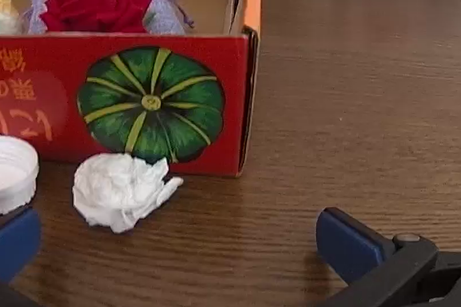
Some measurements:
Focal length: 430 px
Input: Is the crumpled white tissue at <122, 191> thinner than 2 in in width?
Output: yes
Input: Give the horizontal direction the crumpled white tissue at <122, 191> has to move in to be centred in the image.
Output: right
